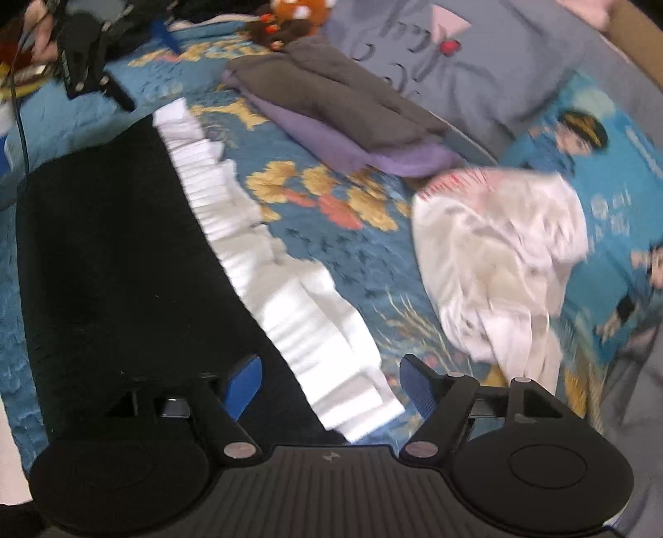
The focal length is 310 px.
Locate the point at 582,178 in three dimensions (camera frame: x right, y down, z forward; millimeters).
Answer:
(376, -166, 326)

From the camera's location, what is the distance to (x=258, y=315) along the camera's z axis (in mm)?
183

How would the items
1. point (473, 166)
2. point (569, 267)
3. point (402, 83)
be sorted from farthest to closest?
1. point (402, 83)
2. point (473, 166)
3. point (569, 267)

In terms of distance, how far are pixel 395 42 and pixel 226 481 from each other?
80.2cm

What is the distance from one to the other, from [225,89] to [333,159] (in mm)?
285

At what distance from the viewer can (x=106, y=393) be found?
0.454 ft

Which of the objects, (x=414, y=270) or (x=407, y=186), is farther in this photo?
(x=407, y=186)

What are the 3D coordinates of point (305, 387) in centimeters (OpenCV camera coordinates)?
(-1.6, 5.8, 17.1)

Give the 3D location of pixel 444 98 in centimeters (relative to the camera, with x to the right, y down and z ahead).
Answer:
(23.4, -39.7, 52.5)

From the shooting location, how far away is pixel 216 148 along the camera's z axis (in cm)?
27.6

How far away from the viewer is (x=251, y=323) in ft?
0.593

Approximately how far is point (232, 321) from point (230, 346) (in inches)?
0.63

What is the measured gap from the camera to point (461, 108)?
0.509 metres

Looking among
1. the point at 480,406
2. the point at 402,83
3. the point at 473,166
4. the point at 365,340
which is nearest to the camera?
the point at 480,406

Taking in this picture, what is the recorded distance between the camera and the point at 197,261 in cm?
19.4

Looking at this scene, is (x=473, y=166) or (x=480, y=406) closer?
(x=480, y=406)

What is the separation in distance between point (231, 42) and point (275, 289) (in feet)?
2.454

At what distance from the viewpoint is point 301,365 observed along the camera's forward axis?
17.5 cm

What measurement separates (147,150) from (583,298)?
578 millimetres

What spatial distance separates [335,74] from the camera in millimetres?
370

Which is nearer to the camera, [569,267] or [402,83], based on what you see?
[569,267]

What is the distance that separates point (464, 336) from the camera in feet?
0.818

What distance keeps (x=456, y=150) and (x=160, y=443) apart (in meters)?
0.621
